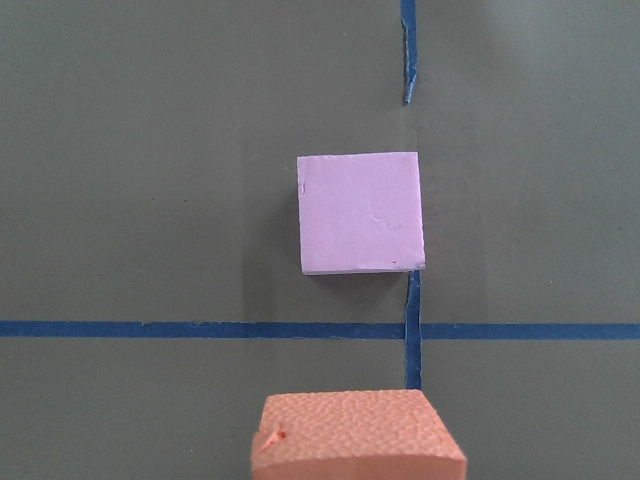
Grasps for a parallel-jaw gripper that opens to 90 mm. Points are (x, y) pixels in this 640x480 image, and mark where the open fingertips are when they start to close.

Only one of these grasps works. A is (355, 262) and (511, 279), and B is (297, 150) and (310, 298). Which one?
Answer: B

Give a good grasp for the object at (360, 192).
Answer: [[282, 222], [429, 218]]

